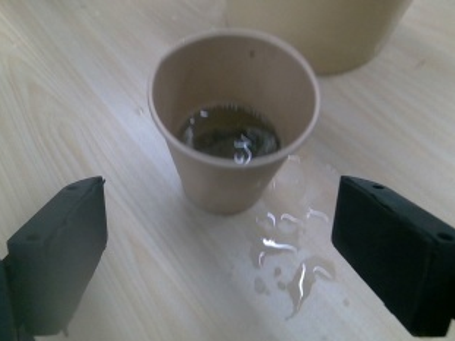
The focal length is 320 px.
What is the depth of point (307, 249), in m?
0.183
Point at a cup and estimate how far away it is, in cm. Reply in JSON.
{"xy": [237, 68], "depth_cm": 16.6}
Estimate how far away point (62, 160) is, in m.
0.218
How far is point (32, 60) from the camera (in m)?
0.265
